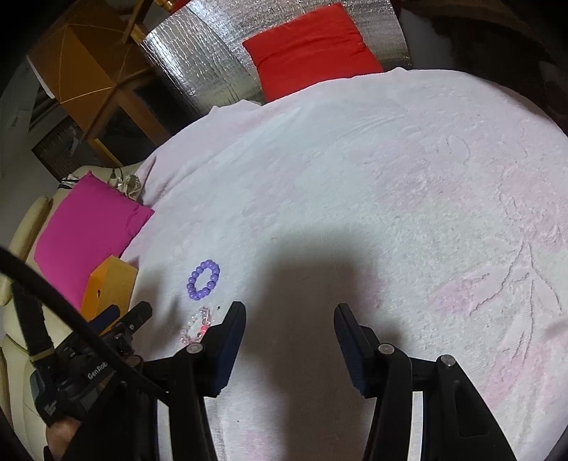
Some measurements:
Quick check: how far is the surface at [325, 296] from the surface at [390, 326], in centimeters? Approximately 5.5 cm
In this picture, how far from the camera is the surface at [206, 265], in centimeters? Approximately 25.4 cm
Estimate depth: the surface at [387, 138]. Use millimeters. Approximately 229 mm
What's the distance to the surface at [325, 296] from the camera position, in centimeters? Approximately 16.3 cm
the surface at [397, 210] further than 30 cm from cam Nope
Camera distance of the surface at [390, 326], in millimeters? Approximately 130 mm
